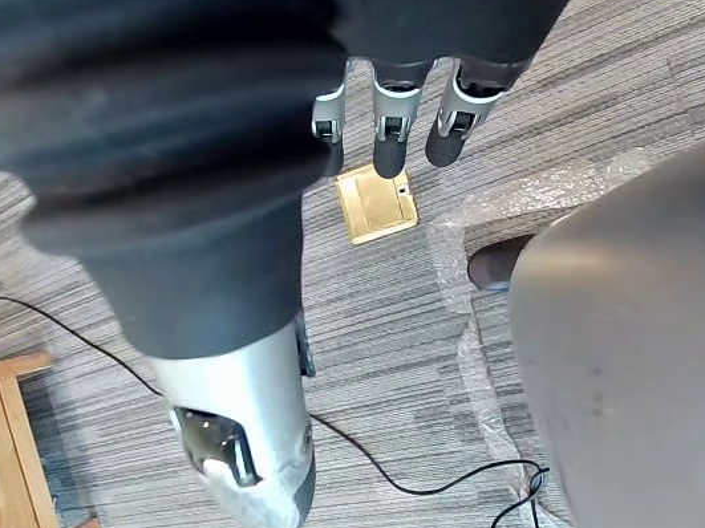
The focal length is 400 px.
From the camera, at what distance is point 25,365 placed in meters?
0.807

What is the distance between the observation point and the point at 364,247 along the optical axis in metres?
0.655

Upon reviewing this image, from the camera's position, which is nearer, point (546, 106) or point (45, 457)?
point (546, 106)

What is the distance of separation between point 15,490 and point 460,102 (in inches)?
40.17

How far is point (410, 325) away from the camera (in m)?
0.637

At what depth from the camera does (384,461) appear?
66.0 centimetres

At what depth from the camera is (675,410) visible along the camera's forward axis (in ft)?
0.283

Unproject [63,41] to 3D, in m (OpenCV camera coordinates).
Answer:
(-0.026, -0.020, 0.035)

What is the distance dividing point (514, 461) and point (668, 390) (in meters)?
0.609

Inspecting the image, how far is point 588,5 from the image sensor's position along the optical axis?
56.6 cm

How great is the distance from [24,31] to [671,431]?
12.5 centimetres

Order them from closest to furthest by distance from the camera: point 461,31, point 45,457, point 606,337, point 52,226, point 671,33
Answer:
point 52,226 < point 461,31 < point 606,337 < point 671,33 < point 45,457

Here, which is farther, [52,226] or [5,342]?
[5,342]

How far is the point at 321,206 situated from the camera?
2.211 feet

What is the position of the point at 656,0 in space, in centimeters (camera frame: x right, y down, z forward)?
(40.1, -34.8, 54.2)

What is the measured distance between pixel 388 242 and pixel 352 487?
42.8cm

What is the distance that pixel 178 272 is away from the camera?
1.82 inches

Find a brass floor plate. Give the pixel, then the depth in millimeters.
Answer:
(375, 203), 636 millimeters
